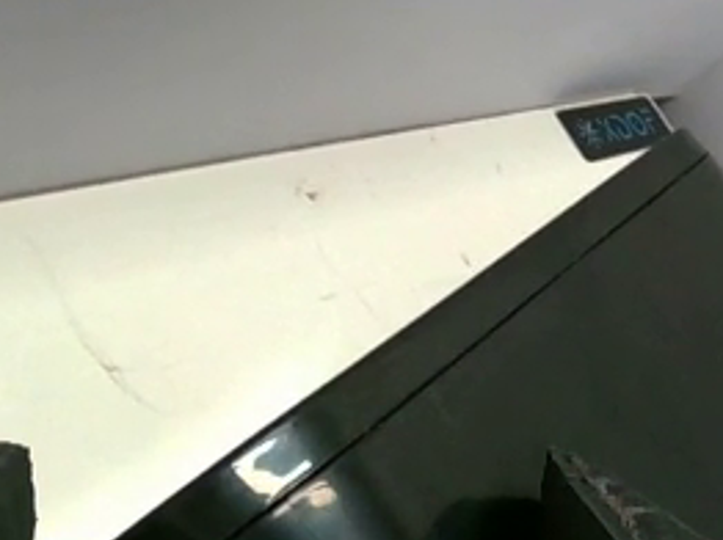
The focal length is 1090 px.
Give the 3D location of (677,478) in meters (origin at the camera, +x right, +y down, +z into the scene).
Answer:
(0.051, 0.034, 0.176)

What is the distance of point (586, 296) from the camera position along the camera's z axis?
0.182m

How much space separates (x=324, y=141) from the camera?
46.4cm

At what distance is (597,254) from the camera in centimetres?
18.9

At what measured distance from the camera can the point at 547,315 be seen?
17.3 cm

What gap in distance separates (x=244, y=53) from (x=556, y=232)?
196 mm

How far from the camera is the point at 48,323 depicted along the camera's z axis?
0.333 metres

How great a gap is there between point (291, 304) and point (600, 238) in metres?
0.220

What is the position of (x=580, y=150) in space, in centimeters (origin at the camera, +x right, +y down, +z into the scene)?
(11.7, -6.4, 59.2)

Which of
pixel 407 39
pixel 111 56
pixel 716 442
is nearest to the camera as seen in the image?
pixel 716 442

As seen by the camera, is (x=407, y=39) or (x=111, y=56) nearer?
(x=111, y=56)

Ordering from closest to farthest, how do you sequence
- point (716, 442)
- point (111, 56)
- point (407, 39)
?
point (716, 442)
point (111, 56)
point (407, 39)

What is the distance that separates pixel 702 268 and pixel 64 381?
0.645 feet

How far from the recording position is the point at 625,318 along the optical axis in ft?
0.612

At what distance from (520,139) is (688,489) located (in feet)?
1.289

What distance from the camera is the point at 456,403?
15.0cm

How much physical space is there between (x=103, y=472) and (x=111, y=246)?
0.272 feet

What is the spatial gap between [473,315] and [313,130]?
0.960 ft

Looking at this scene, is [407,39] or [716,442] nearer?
[716,442]

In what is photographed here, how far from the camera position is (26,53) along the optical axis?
28.6 centimetres

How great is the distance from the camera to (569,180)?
22.29 inches

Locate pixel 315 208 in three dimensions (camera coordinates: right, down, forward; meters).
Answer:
(-0.019, -0.024, 0.438)
